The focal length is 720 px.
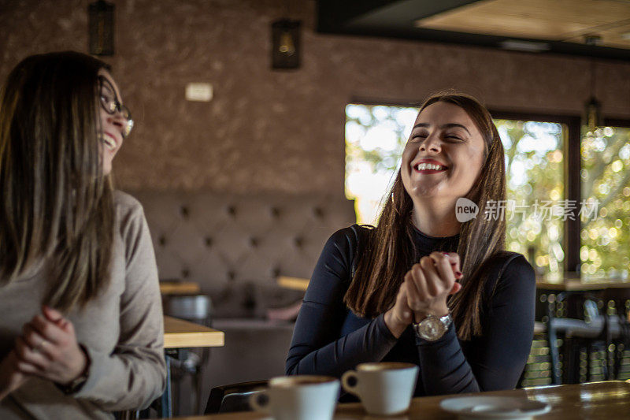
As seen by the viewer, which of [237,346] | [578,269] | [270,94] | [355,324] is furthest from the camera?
[578,269]

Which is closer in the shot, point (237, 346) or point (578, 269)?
point (237, 346)

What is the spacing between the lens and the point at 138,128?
196 inches

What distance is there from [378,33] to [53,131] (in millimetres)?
4655

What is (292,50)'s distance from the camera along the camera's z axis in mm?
4836

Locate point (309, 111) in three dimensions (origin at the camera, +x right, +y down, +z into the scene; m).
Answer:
(-0.05, -0.75, 5.47)

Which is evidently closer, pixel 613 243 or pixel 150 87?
pixel 150 87

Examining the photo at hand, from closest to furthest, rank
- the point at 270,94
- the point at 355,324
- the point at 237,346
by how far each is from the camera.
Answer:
the point at 355,324 → the point at 237,346 → the point at 270,94

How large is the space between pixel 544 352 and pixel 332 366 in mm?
4843

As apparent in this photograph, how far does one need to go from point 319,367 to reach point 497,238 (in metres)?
0.51

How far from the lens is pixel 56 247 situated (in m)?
1.18

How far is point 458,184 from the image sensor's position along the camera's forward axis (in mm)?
1566

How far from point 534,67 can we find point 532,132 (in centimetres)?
56

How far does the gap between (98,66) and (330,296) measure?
0.69 metres

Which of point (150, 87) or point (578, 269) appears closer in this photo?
point (150, 87)

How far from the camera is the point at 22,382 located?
1.04 m

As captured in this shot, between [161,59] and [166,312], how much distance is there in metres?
2.63

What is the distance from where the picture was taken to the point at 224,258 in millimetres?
5129

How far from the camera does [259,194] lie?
528cm

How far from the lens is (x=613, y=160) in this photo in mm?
6547

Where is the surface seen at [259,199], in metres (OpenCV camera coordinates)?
(-0.41, -0.07, 5.23)

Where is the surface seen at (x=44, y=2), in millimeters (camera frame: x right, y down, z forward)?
(-1799, -1377, 4762)

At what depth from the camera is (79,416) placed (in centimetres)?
115
